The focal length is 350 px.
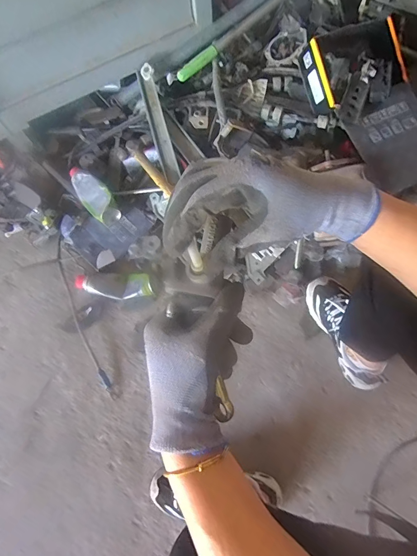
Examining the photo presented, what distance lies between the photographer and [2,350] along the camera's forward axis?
34.65 inches

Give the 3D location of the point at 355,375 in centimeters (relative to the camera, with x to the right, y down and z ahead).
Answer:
(31.7, 21.0, 75.4)

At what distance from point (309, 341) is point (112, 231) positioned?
564 millimetres

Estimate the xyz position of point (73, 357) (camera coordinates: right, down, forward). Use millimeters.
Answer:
(-333, 197, 863)

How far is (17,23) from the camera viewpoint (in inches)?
30.24

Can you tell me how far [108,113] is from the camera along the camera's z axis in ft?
3.369

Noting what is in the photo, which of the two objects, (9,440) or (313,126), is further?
(313,126)

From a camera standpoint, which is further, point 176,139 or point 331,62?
point 176,139

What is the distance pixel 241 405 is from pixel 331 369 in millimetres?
229

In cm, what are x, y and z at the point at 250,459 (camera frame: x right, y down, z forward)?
(9.2, 40.1, 77.0)

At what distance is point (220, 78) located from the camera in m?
0.935

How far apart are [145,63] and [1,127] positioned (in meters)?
0.411

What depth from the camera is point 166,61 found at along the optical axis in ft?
3.179

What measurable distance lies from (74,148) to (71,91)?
5.71 inches

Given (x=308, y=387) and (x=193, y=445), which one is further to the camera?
(x=308, y=387)

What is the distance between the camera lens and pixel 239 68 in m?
0.918

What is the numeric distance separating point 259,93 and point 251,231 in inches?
31.34

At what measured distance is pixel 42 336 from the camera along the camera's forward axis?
888 mm

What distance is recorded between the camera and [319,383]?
0.813 m

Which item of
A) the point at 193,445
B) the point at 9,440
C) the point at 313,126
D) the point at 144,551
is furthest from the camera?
the point at 313,126

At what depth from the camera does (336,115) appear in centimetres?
84.3

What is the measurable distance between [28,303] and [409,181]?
0.992 m

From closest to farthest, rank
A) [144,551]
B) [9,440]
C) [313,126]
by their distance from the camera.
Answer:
[144,551], [9,440], [313,126]
